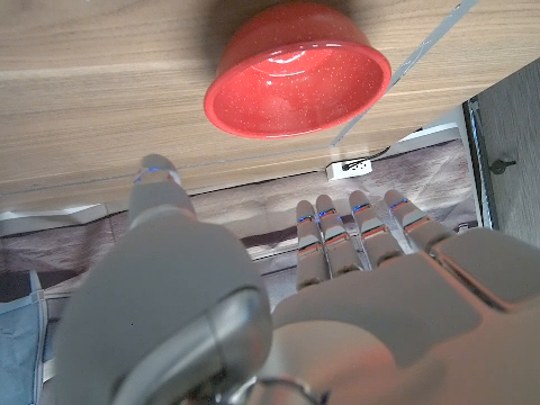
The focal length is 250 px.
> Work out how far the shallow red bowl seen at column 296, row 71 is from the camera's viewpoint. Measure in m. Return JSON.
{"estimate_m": 0.272}
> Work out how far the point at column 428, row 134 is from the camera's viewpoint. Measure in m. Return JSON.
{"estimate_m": 0.809}
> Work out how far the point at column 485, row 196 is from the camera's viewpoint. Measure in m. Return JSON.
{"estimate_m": 1.568}
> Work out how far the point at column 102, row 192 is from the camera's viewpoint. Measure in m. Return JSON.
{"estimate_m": 0.697}
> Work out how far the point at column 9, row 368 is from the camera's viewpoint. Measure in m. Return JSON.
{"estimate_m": 0.713}
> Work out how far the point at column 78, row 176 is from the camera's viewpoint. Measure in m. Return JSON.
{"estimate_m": 0.538}
